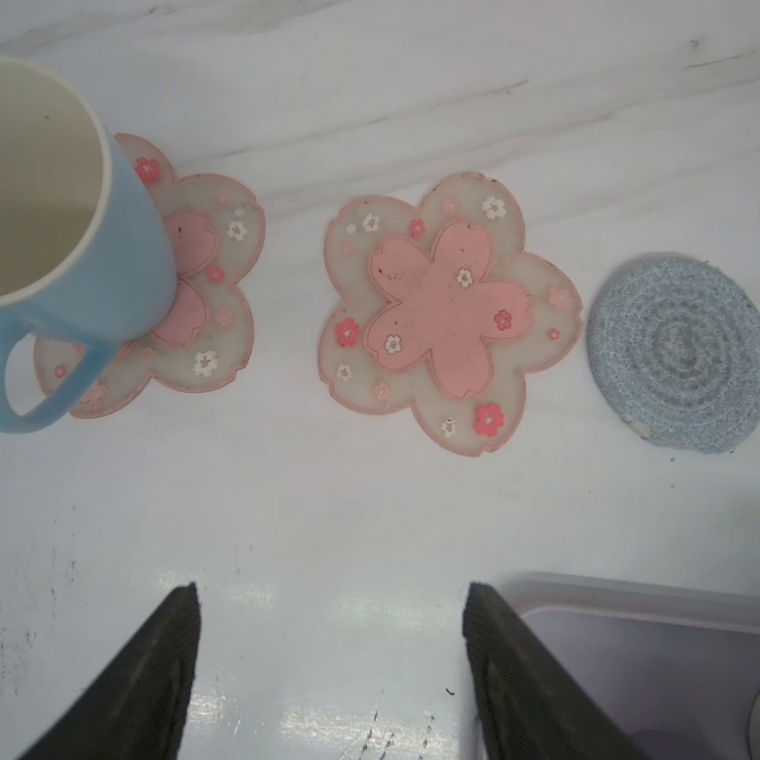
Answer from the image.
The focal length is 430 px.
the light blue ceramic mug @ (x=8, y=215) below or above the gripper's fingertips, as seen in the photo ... above
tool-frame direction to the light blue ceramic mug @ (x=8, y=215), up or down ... up
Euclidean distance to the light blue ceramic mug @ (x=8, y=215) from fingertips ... 0.206 m
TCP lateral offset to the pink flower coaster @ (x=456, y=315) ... right by 0.070 m
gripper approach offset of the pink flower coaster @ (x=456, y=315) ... 0.170 m
